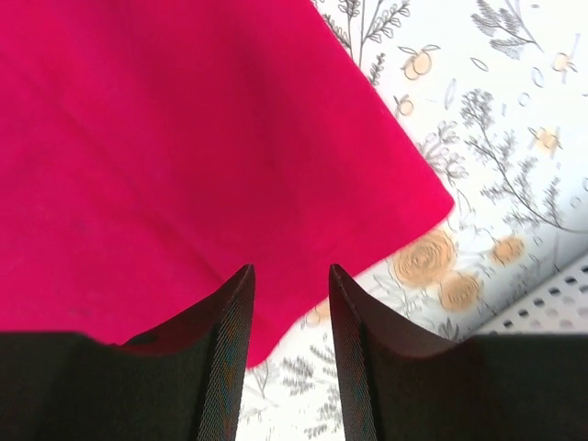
Of the spot at x=435, y=303 and the spot at x=569, y=62, the more remote from the camera is the spot at x=435, y=303.
Of the spot at x=328, y=34 and the spot at x=47, y=319, the more remote from the camera is the spot at x=47, y=319.
Of the spot at x=446, y=141 and the spot at x=245, y=274, the more remote from the camera is the spot at x=446, y=141.
The camera depth at the spot at x=523, y=79 is 17.8 cm.
The estimated distance from the spot at x=446, y=141 to the spot at x=523, y=79 is 4.7 cm.
